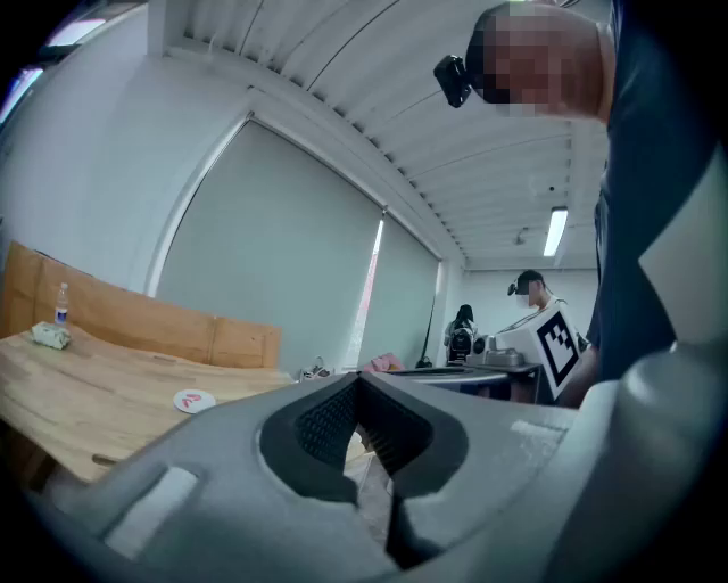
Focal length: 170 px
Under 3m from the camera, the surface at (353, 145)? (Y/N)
Y
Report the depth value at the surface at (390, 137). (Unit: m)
1.49m
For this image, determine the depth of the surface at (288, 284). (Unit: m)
1.37m
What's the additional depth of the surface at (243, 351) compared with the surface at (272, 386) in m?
0.13m
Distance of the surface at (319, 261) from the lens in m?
1.56m
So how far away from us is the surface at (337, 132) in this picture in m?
1.31m
